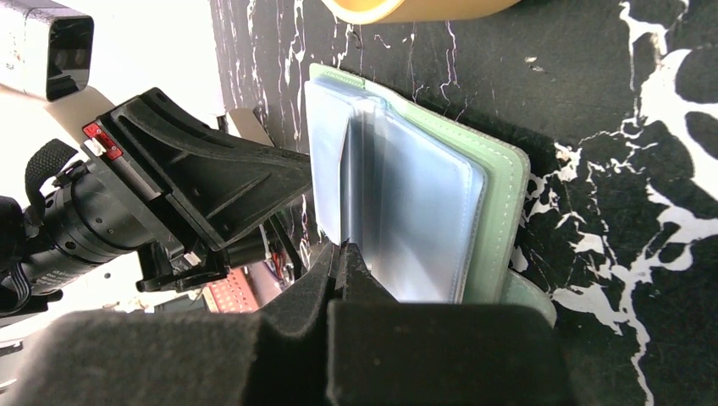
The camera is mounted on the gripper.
Can you tell how far the point at (428,57) is from the camera? (Unit: m) Answer in a sentence.
From the lens, the point at (428,57) is about 0.132 m away.
Which of the point at (678,295) and the point at (60,34) is the camera farther from? Answer in a sentence.
Given the point at (678,295) and the point at (60,34), the farther one from the lens is the point at (60,34).
Compared with the point at (124,31), is the point at (550,145) closer to the camera?
yes
Estimate how far from the lens the point at (693,197) is. (Unit: m) Answer in a sentence.
Relative to the camera, the point at (693,197) sits at a depth of 0.072 m.
